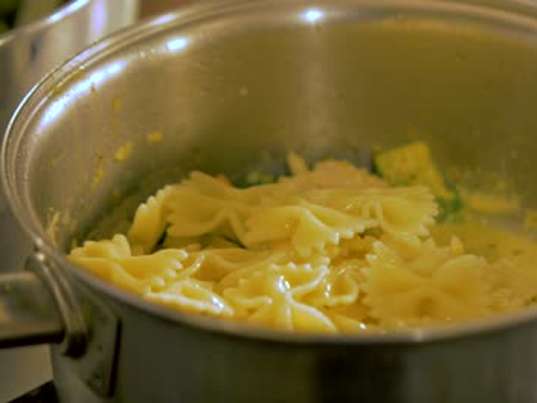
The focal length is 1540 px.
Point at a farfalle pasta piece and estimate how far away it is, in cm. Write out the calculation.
Location: (302, 226)
Endpoints: (247, 228), (374, 223)
Size in pixels = √((374 − 247)² + (228 − 223)²) = 127 px
Actual size ≈ 3.9 cm
Distance from the camera = focal length × actual size / size in pixels = 1540 × 3.9 / 127 = 47.3 cm
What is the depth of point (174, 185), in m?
0.503
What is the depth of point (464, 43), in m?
0.498
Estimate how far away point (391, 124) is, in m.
0.519
